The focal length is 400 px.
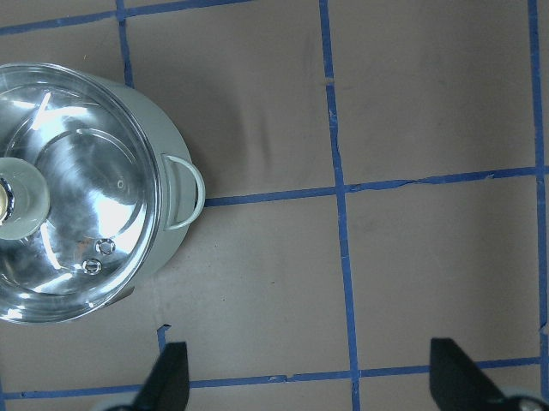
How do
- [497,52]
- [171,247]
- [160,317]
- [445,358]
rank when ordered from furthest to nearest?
[160,317]
[497,52]
[171,247]
[445,358]

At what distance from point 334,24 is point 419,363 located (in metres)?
0.428

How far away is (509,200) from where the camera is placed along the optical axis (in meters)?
0.475

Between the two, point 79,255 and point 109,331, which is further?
point 109,331

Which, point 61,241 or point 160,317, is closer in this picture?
point 61,241

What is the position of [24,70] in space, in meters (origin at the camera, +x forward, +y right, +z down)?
(0.363, -0.231, -0.124)

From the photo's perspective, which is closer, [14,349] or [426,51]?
[426,51]

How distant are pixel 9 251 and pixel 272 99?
33.7cm

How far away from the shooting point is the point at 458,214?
0.480 meters

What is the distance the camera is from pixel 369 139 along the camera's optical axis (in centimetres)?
47.6

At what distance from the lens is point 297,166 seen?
1.591 ft

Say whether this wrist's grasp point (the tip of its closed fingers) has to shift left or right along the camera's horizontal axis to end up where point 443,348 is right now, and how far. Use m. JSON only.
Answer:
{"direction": "right", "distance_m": 0.045}

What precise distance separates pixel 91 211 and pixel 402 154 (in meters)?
0.373

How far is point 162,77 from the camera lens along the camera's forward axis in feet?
1.580

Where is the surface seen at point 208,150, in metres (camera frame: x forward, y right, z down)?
(0.488, -0.083, -0.068)

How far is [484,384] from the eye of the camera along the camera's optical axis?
0.367 feet

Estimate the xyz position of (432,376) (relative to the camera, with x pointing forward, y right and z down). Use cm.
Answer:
(14.4, 5.6, 6.2)

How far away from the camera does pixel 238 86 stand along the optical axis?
47.8cm

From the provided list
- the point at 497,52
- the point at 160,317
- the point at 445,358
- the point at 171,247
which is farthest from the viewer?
the point at 160,317

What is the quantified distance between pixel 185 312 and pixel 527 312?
1.401ft

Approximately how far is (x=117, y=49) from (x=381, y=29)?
1.032 ft

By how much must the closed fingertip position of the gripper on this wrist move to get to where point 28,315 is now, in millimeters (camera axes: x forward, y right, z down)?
(224, -251, 49)

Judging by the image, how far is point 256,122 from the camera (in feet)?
1.580

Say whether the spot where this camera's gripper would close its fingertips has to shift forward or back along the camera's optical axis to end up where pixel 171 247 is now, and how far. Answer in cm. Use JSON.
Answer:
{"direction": "forward", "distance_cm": 26.5}

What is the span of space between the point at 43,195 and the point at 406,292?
0.408 meters

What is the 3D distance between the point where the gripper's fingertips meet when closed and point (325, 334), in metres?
0.366

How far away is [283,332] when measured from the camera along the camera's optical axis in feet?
1.672
